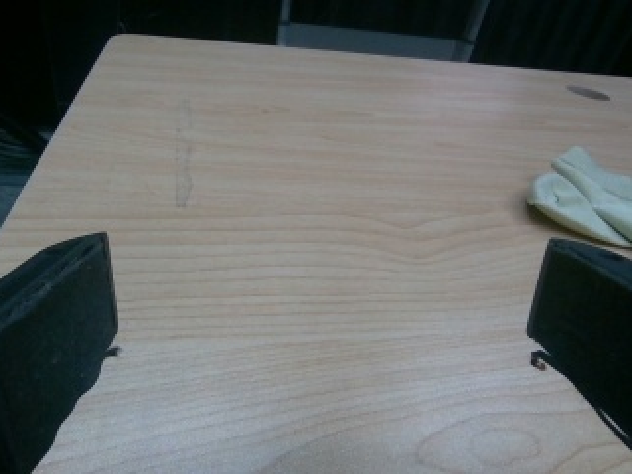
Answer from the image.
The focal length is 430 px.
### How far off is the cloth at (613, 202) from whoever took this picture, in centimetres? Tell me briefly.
The cloth at (613, 202) sits 28.0 centimetres from the camera.

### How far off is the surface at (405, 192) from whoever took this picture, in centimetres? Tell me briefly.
The surface at (405, 192) sits 27.0 centimetres from the camera.

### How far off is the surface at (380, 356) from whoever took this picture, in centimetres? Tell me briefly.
The surface at (380, 356) sits 16.5 centimetres from the camera.

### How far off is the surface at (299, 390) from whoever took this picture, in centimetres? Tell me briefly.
The surface at (299, 390) sits 14.7 centimetres from the camera.

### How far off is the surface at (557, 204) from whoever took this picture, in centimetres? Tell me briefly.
The surface at (557, 204) sits 27.5 centimetres from the camera.

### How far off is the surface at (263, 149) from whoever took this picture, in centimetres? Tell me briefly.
The surface at (263, 149) sits 28.9 centimetres from the camera.

